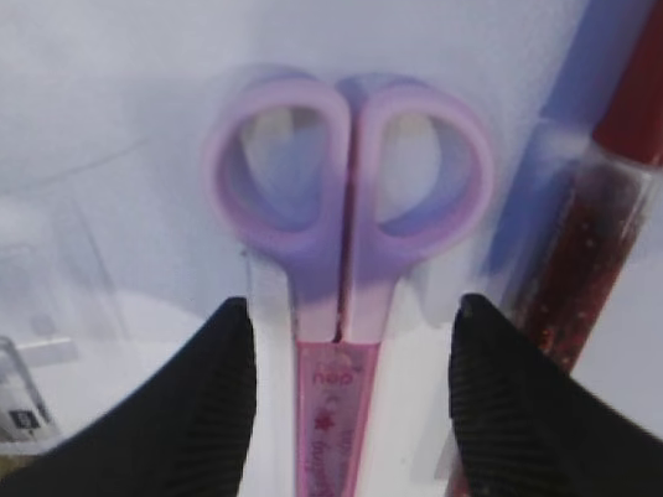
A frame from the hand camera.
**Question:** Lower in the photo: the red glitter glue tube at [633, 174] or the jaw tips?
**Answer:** the jaw tips

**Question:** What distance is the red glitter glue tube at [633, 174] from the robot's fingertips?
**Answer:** approximately 5.8 cm

